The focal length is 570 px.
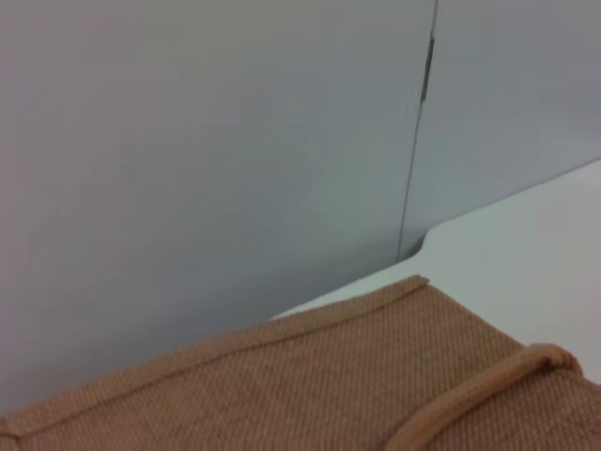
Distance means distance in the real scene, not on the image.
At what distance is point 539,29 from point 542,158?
13.3cm

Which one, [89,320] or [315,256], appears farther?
[315,256]

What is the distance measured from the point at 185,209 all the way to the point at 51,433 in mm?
131

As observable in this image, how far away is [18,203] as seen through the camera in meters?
0.27

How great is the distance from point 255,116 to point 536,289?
0.742 ft

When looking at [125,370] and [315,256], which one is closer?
[125,370]

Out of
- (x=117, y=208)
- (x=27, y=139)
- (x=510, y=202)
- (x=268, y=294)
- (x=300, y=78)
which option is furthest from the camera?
(x=510, y=202)

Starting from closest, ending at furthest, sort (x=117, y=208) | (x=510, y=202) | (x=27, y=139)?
1. (x=27, y=139)
2. (x=117, y=208)
3. (x=510, y=202)

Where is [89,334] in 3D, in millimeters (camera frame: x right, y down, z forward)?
(-113, 59, 319)

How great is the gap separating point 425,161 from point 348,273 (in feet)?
0.34

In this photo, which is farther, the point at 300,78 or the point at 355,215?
the point at 355,215

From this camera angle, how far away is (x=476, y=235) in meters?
0.47

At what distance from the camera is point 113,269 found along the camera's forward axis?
0.31m

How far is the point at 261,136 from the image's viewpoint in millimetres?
334

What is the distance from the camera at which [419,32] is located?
14.90 inches

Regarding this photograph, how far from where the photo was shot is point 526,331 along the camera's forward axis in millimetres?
353

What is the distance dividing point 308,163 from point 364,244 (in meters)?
0.10

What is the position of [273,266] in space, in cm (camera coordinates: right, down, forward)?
(-1.4, 2.6, 38.5)

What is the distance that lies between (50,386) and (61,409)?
7.4cm

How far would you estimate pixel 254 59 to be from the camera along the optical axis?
0.31 metres

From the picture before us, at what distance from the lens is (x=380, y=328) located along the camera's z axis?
0.32 metres

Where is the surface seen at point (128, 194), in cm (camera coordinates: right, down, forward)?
(-8.6, -1.8, 29.7)

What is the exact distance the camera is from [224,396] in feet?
0.88
